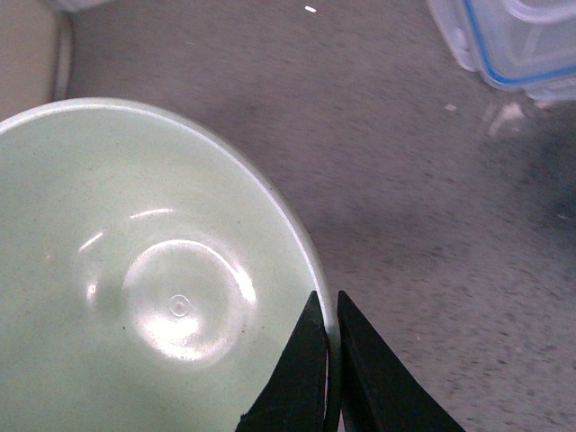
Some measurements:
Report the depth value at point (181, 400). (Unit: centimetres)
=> 14.1cm
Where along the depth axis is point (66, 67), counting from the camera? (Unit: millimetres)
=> 410mm
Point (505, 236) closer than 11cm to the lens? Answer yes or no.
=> no
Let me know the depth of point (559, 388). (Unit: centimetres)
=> 20.4cm
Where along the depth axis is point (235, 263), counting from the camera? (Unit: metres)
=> 0.141m
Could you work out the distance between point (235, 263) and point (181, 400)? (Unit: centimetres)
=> 5.9cm
